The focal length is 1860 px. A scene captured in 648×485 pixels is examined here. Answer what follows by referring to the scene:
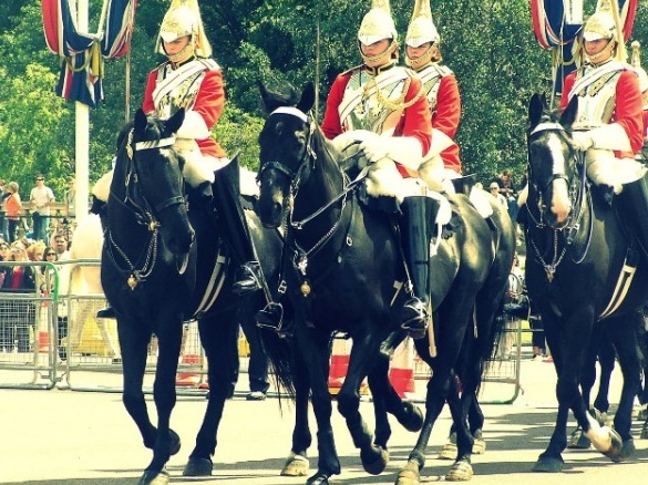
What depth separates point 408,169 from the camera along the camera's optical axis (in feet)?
41.8

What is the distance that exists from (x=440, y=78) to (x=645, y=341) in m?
3.45

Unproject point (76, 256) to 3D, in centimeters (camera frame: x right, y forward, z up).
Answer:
(-285, 2141, -16)

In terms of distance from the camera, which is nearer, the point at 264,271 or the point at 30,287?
the point at 264,271

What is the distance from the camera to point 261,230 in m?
13.6

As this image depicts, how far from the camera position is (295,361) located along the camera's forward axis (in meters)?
12.6

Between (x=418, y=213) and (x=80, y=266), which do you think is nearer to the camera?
(x=418, y=213)

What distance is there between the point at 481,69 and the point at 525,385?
73.4 feet

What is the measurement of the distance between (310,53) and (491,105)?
17.0 feet

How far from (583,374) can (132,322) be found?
4286 millimetres

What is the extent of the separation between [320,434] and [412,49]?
369 cm

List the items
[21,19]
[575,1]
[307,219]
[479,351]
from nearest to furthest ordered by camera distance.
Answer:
[307,219] < [479,351] < [575,1] < [21,19]

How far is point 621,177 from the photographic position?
13796 millimetres

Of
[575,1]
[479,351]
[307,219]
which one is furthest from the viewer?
[575,1]

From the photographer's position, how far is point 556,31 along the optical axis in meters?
28.7

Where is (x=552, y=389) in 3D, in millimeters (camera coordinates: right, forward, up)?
(2598, 21134, -1671)

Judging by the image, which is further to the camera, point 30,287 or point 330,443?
point 30,287

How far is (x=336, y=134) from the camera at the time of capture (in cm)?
1347

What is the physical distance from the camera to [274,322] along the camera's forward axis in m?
12.2

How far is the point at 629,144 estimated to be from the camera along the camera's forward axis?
46.2ft

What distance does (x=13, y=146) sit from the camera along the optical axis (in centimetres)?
6147

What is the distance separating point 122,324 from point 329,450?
182cm

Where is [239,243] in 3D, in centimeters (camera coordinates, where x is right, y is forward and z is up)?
(-60, 1319, 0)
